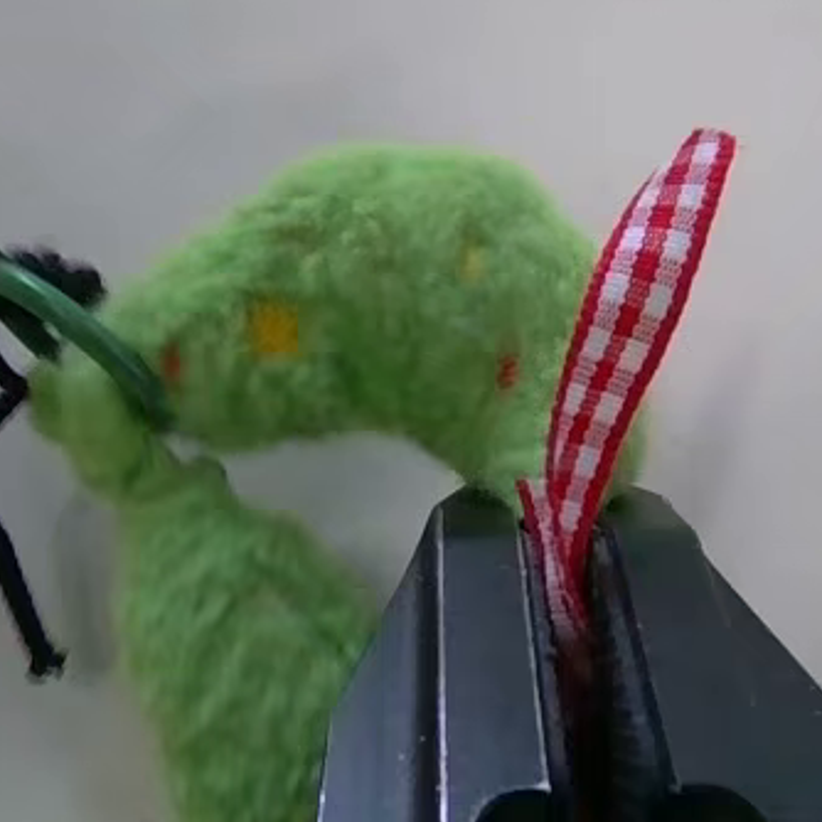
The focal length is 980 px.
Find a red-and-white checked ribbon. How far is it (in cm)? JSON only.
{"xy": [643, 274], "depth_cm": 7.3}
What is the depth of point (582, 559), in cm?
7.7
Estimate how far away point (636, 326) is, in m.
0.074
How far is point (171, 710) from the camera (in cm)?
8.6
